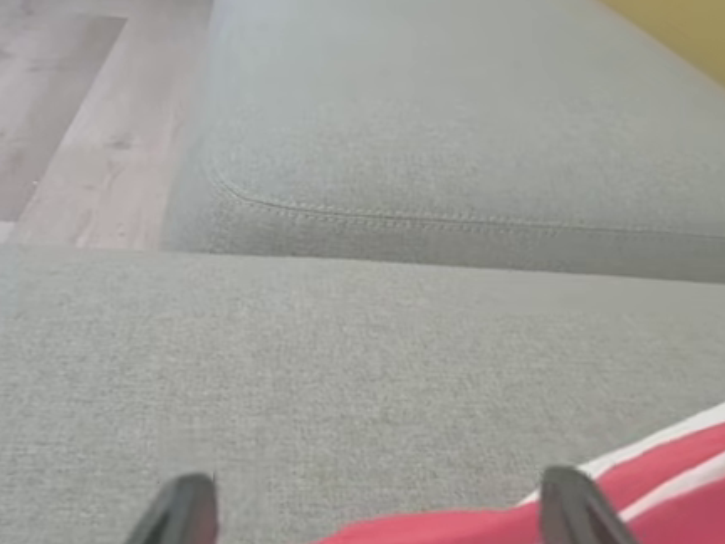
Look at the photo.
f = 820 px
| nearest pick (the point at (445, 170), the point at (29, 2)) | The point at (445, 170). |
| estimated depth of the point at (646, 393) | 313mm. |
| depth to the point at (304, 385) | 299mm. |
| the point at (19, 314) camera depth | 336mm. |
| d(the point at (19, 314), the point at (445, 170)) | 333mm. |
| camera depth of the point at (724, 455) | 220mm. |
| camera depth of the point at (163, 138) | 1563mm. |
